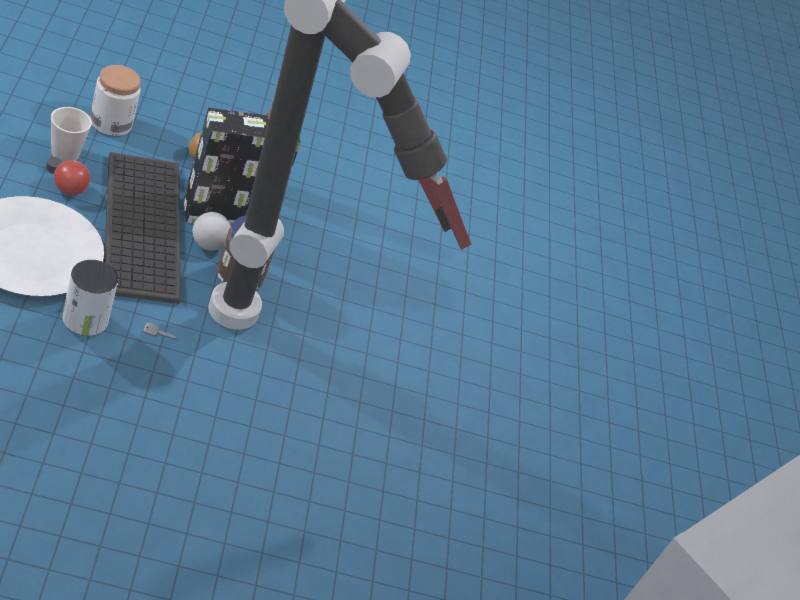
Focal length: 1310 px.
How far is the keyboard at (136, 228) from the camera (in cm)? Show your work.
Actual span ~ 12.9 cm
Endpoints: (106, 228), (179, 228)
Apparent span = 179 - 106 = 73 px
Depth = focal length * actual span / apparent span = 1310 * 12.9 / 73 = 231.5 cm
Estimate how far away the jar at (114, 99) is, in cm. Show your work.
Actual span ~ 12.9 cm
Endpoints: (107, 134), (122, 66)
Apparent span = sqrt((122 - 107)**2 + (134 - 66)**2) = 70 px
Depth = focal length * actual span / apparent span = 1310 * 12.9 / 70 = 241.4 cm
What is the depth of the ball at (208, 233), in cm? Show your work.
Actual span ~ 6.6 cm
Endpoints: (204, 248), (216, 213)
Apparent span = sqrt((216 - 204)**2 + (248 - 213)**2) = 37 px
Depth = focal length * actual span / apparent span = 1310 * 6.6 / 37 = 233.7 cm
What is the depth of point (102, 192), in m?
2.378
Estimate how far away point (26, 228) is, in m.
2.252
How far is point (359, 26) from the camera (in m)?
1.839
